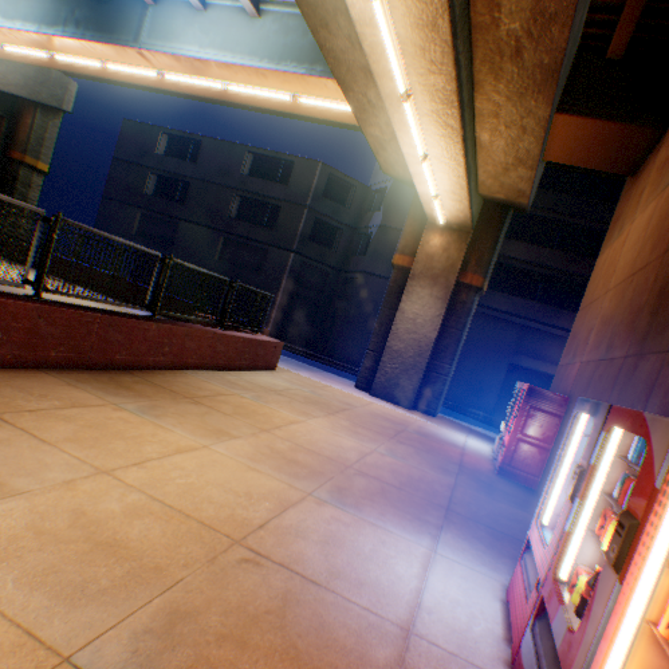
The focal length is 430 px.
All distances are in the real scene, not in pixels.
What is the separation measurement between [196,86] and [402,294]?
9.25 m

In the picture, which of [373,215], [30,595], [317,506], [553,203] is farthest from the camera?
[373,215]

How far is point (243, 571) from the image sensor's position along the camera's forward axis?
10.2 ft

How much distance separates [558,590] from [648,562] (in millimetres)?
1149

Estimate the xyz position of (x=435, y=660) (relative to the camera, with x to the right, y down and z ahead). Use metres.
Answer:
(0.69, 2.22, 2.72)

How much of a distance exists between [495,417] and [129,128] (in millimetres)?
33253

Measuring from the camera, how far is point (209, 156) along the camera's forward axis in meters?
31.6

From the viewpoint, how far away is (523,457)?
8.62 meters

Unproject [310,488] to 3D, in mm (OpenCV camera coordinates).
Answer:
(-277, 1854, 5024)

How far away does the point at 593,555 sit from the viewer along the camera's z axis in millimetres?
2702

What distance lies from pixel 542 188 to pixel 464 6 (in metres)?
21.2

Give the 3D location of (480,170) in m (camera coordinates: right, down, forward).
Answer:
(3.77, -4.14, 11.09)

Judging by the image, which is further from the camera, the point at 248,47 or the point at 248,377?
the point at 248,47

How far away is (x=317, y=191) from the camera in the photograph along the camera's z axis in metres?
28.8

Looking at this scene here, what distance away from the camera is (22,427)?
443 cm

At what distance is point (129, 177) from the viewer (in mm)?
33908

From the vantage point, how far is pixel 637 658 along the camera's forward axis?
1.68m

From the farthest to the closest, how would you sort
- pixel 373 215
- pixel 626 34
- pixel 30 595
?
pixel 373 215 > pixel 626 34 > pixel 30 595

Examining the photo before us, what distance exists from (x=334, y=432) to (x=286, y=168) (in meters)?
26.0

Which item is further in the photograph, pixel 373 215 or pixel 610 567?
pixel 373 215

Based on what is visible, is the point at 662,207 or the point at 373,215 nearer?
the point at 662,207

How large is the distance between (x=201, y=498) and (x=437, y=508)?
322 cm

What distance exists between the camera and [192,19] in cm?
1278
